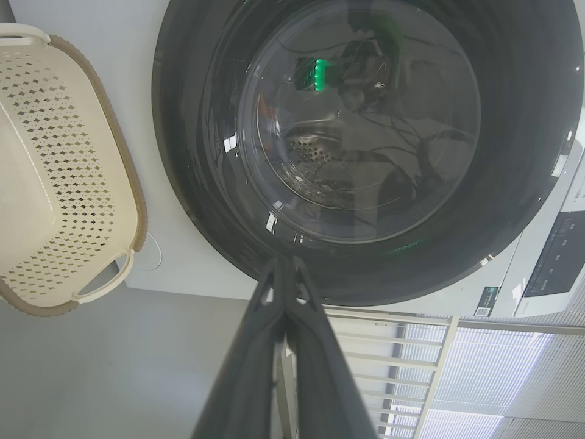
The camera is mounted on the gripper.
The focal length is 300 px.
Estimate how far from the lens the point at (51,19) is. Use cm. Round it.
31
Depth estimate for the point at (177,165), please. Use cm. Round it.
35
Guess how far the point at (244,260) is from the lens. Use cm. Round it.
42
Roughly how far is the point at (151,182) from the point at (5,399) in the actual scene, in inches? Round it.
14
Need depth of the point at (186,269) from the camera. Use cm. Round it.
51
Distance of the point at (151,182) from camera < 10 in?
no
